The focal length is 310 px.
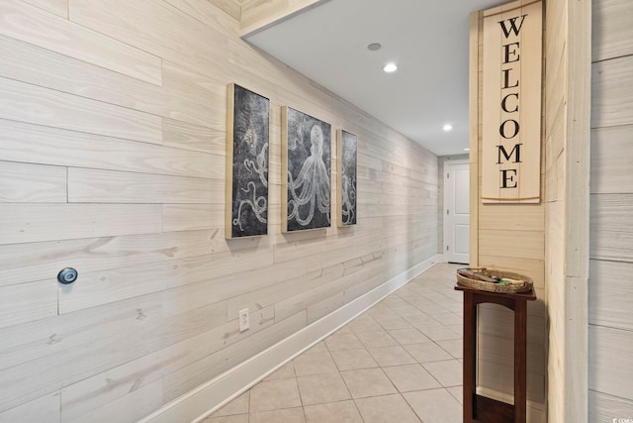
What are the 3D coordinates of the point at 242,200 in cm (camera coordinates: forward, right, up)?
(190, -45, 7)

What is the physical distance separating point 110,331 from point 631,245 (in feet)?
5.73

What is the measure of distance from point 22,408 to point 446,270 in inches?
221

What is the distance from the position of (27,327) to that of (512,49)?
7.72 feet

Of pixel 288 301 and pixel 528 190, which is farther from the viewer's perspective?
pixel 288 301

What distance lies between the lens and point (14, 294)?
1087mm

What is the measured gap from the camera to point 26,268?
1.11 meters

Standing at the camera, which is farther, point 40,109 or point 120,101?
point 120,101

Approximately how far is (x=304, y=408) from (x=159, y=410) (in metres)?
0.76

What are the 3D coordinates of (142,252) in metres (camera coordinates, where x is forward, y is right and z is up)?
(1.45, -0.80, -0.19)

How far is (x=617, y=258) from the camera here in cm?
69

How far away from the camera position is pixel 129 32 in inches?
55.1

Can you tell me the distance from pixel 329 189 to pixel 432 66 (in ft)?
4.09

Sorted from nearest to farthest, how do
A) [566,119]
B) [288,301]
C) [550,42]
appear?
1. [566,119]
2. [550,42]
3. [288,301]

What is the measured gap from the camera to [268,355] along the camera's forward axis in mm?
2141

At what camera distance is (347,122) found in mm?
3141

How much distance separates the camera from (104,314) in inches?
51.8

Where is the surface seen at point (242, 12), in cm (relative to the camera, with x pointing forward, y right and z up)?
(194, -46, 123)

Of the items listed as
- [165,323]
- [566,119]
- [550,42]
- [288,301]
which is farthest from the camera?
[288,301]

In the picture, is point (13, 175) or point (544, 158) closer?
point (13, 175)

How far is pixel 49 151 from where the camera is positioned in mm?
1166

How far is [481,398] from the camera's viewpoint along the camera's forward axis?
5.28 feet

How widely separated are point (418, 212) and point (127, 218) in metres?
4.69
